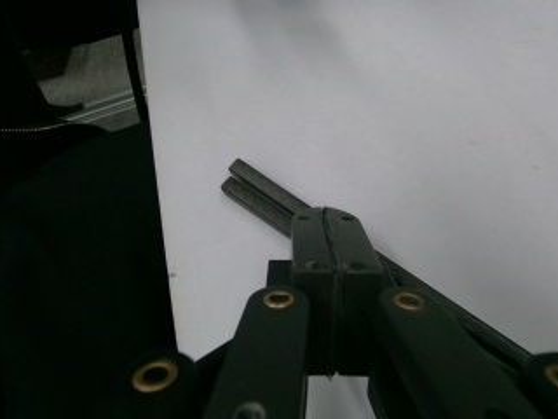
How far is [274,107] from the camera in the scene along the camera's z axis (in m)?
0.167

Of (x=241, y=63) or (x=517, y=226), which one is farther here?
(x=241, y=63)

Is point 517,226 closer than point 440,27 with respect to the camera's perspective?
Yes

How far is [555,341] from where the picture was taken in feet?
0.332

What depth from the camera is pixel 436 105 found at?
0.492ft

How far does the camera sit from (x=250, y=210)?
141mm

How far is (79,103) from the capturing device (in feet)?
4.466

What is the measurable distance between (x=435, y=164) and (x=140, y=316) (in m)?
0.162

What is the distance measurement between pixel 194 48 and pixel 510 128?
15.5cm

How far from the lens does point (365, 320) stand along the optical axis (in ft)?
0.236

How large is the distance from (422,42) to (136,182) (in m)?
0.188

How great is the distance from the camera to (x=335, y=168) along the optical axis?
0.474 ft

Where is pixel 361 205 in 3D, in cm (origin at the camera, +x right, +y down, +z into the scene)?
(2.9, -0.2, 13.4)

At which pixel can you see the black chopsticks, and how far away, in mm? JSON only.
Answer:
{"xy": [258, 191], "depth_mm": 144}

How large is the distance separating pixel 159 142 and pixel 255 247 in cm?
7.2

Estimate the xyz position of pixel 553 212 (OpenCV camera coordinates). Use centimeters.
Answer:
(8.8, 0.1, 11.9)

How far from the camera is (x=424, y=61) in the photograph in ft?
0.536

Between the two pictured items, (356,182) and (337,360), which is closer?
(337,360)
